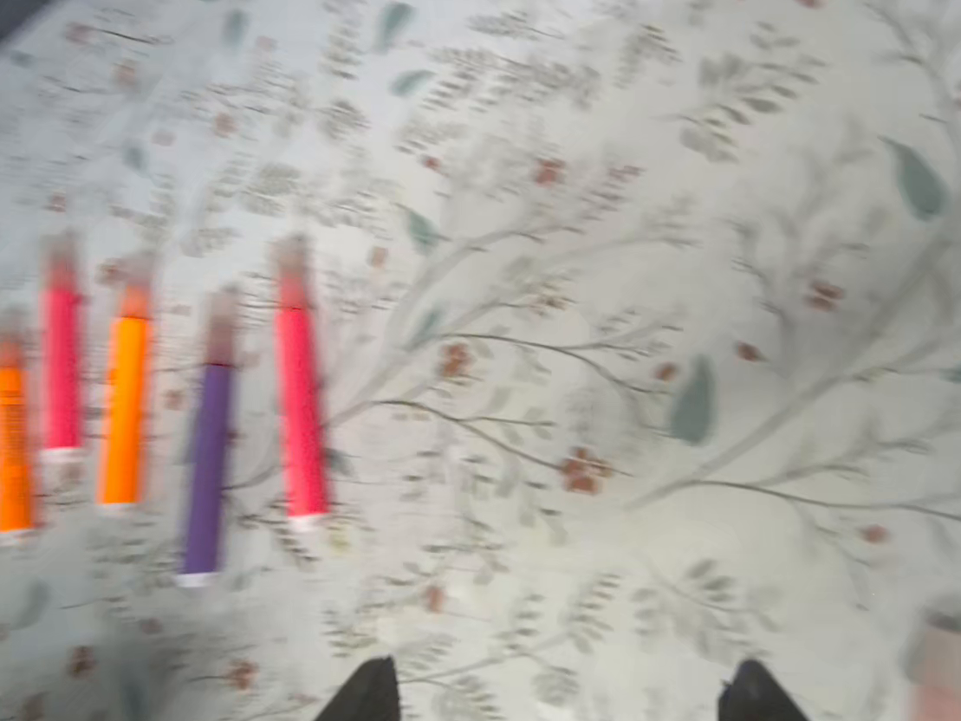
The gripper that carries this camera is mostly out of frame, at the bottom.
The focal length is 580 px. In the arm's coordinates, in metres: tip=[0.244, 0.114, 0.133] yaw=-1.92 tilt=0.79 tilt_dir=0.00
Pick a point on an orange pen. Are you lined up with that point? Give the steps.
Orange pen: pixel (127, 376)
Going straight down, the gripper lands at: (673, 603)
Offset right in the picture ≈ -0.280 m
Offset up in the picture ≈ 0.100 m
Picture right, in the arm's axes = (cos(yaw), sin(yaw)) = (cos(-1.92), sin(-1.92)) = (-0.342, -0.940)
Picture up, in the arm's axes = (-sin(yaw), cos(yaw)) = (0.940, -0.342)
Move = offset right × picture right + offset up × picture up = -0.280 × (-0.342, -0.940) + 0.100 × (0.940, -0.342) = (0.190, 0.229) m
New position = tip + move = (0.244, 0.114) + (0.190, 0.229) = (0.434, 0.343) m
Length of the move = √(0.190² + 0.229²) = 0.298 m
Lined up (within 0.02 m)? 0.298 ≥ 0.02, so no
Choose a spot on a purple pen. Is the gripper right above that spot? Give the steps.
Purple pen: pixel (203, 560)
Going straight down, the gripper lands at: (673, 603)
Offset right in the picture ≈ -0.213 m
Offset up in the picture ≈ 0.013 m
Picture right, in the arm's axes = (cos(yaw), sin(yaw)) = (cos(-1.92), sin(-1.92)) = (-0.342, -0.940)
Picture up, in the arm's axes = (-sin(yaw), cos(yaw)) = (0.940, -0.342)
Move = offset right × picture right + offset up × picture up = -0.213 × (-0.342, -0.940) + 0.013 × (0.940, -0.342) = (0.085, 0.196) m
New position = tip + move = (0.244, 0.114) + (0.085, 0.196) = (0.329, 0.310) m
Length of the move = √(0.085² + 0.196²) = 0.214 m
Lined up (within 0.02 m)? 0.214 ≥ 0.02, so no
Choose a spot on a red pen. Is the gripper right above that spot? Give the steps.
Red pen: pixel (295, 340)
Going straight down, the gripper lands at: (673, 603)
Offset right in the picture ≈ -0.170 m
Offset up in the picture ≈ 0.106 m
Picture right, in the arm's axes = (cos(yaw), sin(yaw)) = (cos(-1.92), sin(-1.92)) = (-0.342, -0.940)
Picture up, in the arm's axes = (-sin(yaw), cos(yaw)) = (0.940, -0.342)
Move = offset right × picture right + offset up × picture up = -0.170 × (-0.342, -0.940) + 0.106 × (0.940, -0.342) = (0.158, 0.124) m
New position = tip + move = (0.244, 0.114) + (0.158, 0.124) = (0.402, 0.238) m
Length of the move = √(0.158² + 0.124²) = 0.201 m
Lined up (within 0.02 m)? 0.201 ≥ 0.02, so no
